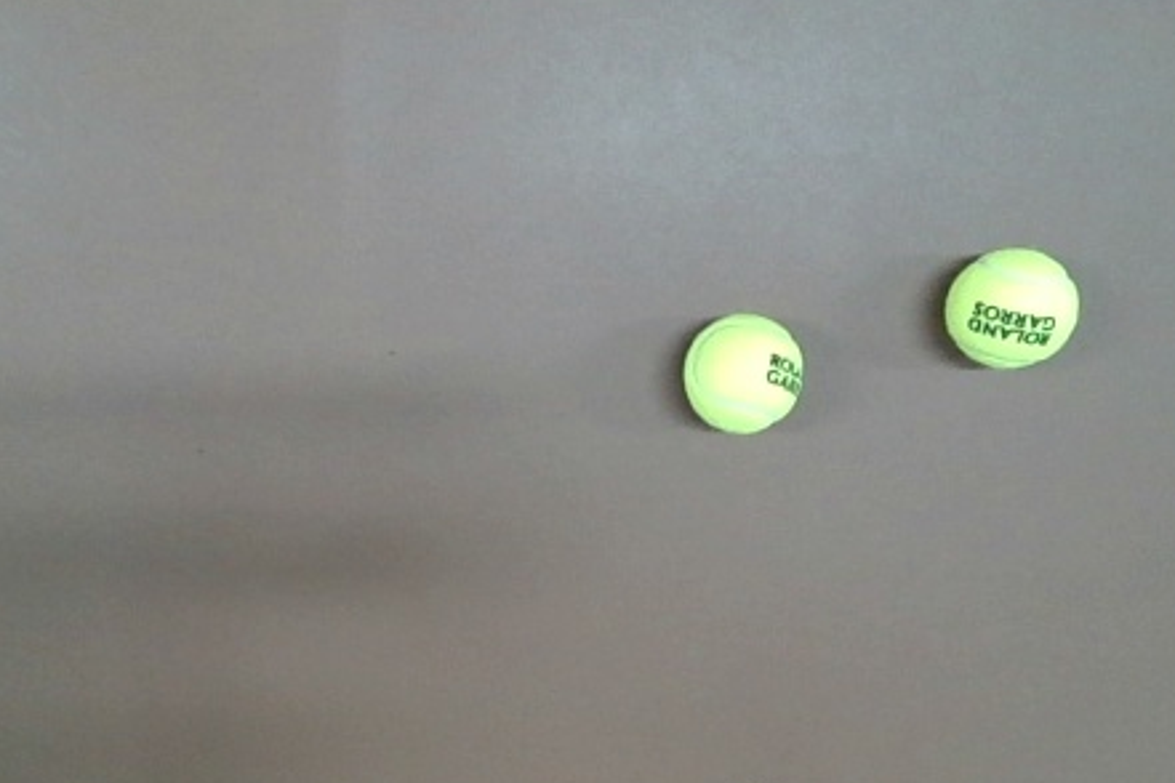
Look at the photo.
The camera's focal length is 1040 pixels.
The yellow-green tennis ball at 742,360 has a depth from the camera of 57.4 cm.
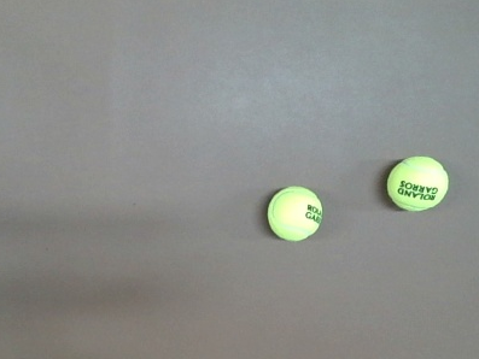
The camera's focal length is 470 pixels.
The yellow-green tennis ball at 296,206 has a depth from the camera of 56.8 cm.
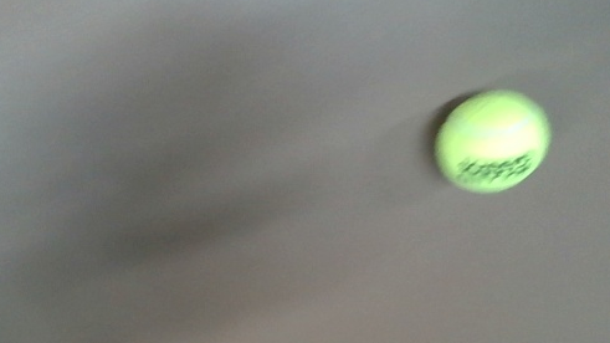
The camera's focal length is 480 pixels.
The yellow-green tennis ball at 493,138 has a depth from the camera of 31.3 cm.
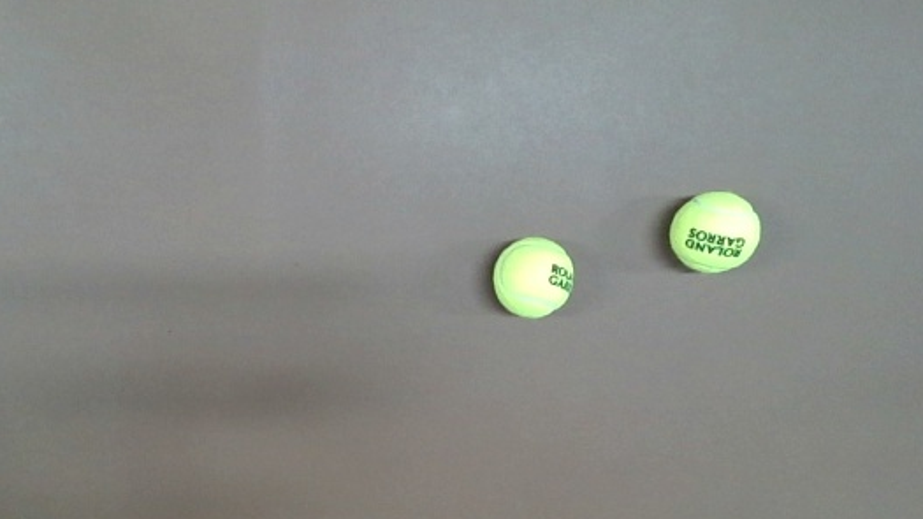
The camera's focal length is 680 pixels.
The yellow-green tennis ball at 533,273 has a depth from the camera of 56.1 cm.
